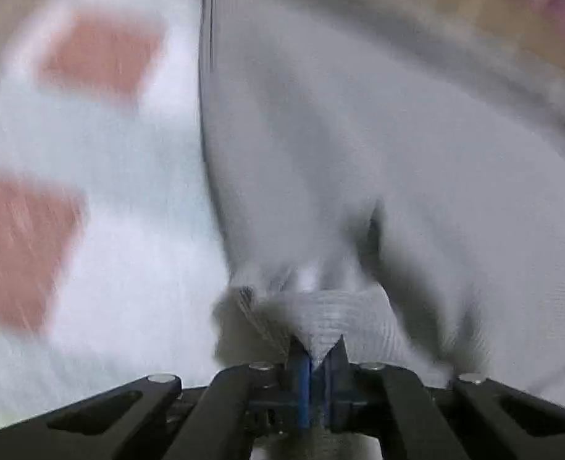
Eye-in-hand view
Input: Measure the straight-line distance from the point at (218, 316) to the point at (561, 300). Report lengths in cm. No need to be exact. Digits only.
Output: 25
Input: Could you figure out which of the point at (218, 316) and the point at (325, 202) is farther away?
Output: point at (325, 202)
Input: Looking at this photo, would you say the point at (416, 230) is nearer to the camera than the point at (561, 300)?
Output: yes
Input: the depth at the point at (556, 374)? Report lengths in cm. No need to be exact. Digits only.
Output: 25
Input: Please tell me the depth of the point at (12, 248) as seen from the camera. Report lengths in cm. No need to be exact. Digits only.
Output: 18
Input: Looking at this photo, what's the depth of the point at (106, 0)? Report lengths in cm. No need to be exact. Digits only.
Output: 26
